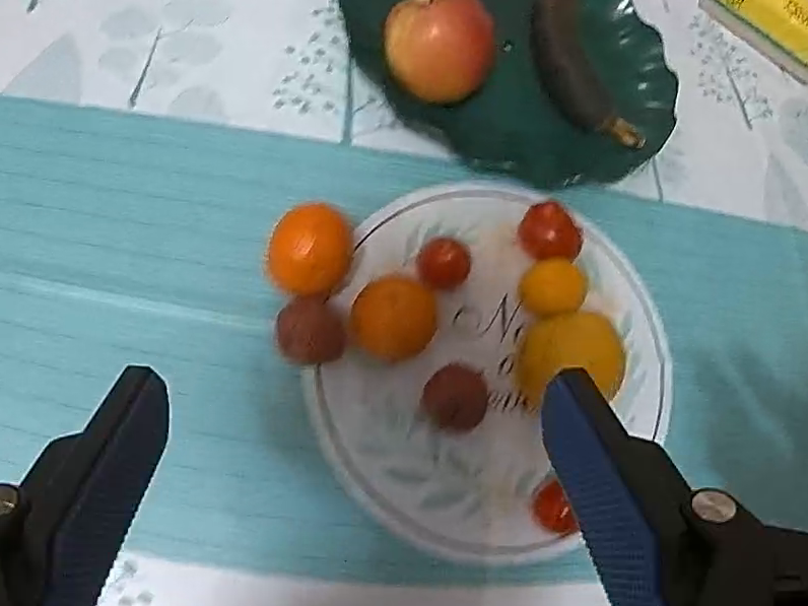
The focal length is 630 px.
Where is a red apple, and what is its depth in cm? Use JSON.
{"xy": [441, 45], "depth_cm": 33.0}
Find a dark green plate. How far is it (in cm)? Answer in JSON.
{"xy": [647, 58], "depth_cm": 41.1}
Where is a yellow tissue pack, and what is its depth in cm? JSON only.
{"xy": [773, 2], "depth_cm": 44.3}
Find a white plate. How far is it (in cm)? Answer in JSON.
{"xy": [423, 494], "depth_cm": 26.6}
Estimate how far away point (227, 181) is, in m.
0.331
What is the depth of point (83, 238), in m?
0.302
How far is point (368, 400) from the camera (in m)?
0.285
